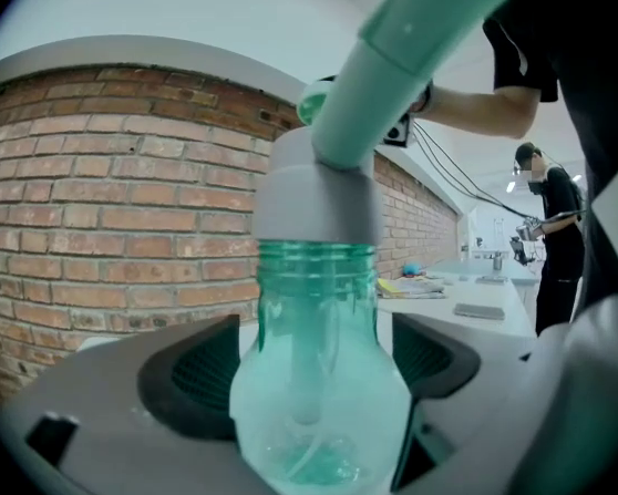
What distance is the spot at pixel (430, 191) from the camera at, in cm? About 128.4 cm.
i need the depth for the spot at pixel (319, 248)
(Unit: cm) About 8.2 cm.
What's the distance from my viewpoint to the spot at pixel (193, 143), in cm? About 33.6 cm.
distance the spot at pixel (308, 321) and the spot at pixel (203, 308)
(Unit: cm) About 40.3 cm.
Please verify whether the lens is less than 5 cm from the spot at pixel (308, 321). No.
The spot at pixel (203, 308) closer than 19 cm to the lens? No.
What is the depth value of the spot at pixel (167, 257), in cm? About 32.4 cm.
Checking: how far is the spot at pixel (216, 370) from my camera right now, in cm? About 8.0 cm.
